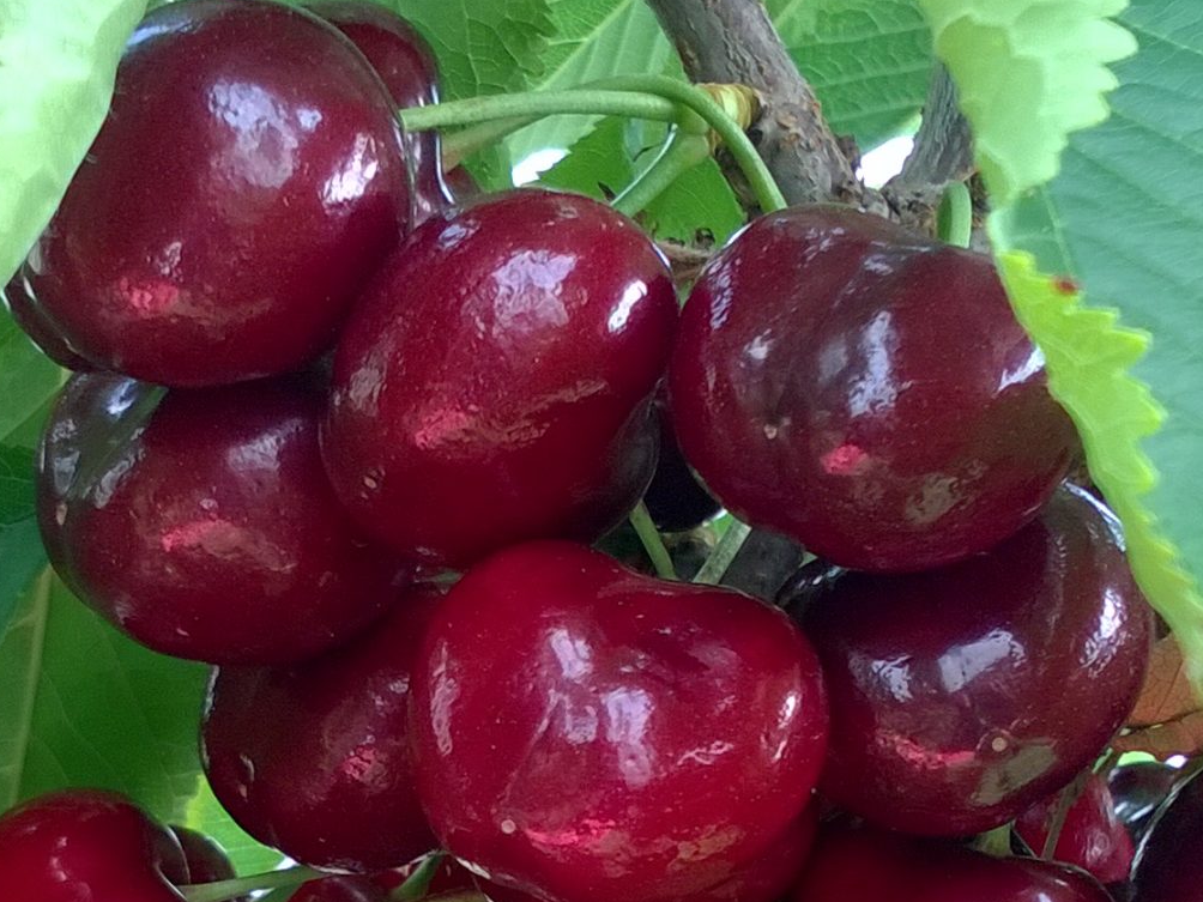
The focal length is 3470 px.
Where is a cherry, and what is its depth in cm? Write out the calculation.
Pixel: (616, 748)
Edges: (439, 607), (779, 879)
Size in pixels = sqrt((779 - 439)^2 + (879 - 607)^2) = 435 px
Actual size: about 3.0 cm
Distance = focal length * actual size / size in pixels = 3470 * 3.0 / 435 = 23.9 cm
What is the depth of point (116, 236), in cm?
23.8
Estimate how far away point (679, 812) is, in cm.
23.3
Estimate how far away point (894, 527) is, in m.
0.230
